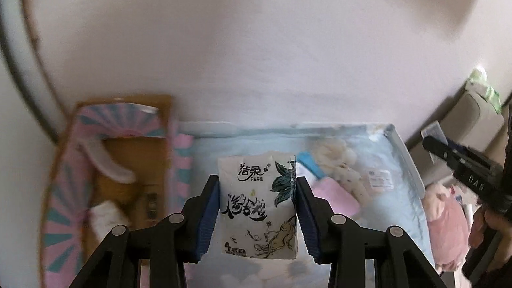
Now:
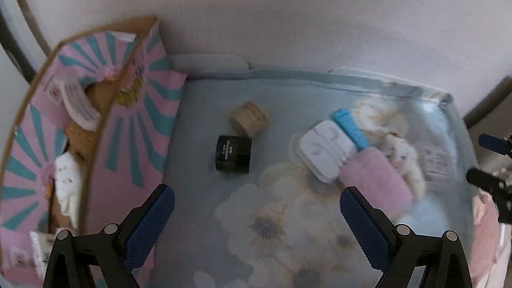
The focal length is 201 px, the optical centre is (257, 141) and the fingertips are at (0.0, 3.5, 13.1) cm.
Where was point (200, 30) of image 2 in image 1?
[202, 105]
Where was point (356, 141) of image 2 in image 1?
[315, 173]
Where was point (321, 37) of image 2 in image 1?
[287, 105]
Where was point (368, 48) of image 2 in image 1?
[321, 107]
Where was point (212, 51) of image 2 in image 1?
[210, 119]
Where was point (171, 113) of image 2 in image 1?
[187, 167]
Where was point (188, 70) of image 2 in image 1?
[192, 132]
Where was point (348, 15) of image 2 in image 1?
[306, 90]
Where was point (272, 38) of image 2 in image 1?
[253, 109]
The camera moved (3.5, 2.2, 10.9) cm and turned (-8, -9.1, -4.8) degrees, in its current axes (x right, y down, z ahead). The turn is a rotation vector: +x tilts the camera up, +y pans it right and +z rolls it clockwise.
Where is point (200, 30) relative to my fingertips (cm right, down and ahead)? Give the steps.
In image 1: (202, 105)
Lens distortion: too large to triangulate
Depth by eye ≈ 20.2 cm
Right of the camera ≈ -6.7 cm
Down from the camera ≈ -12.9 cm
Offset = (right, down, depth) − fingertips = (-6.7, -12.9, 20.2) − (0.0, 3.5, 13.1) = (-6.7, -16.4, 7.1) cm
Is that point where the fingertips would close? no
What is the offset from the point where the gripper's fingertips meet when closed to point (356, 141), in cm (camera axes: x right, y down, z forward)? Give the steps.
In image 1: (315, 173)
Lens distortion: too large to triangulate
Depth by eye ≈ 20.9 cm
Right of the camera ≈ 11.1 cm
Down from the camera ≈ 0.0 cm
Offset = (right, down, depth) − fingertips = (11.1, 0.0, 20.9) − (0.0, 3.5, 13.1) = (11.1, -3.5, 7.8) cm
Is that point where the fingertips would close? no
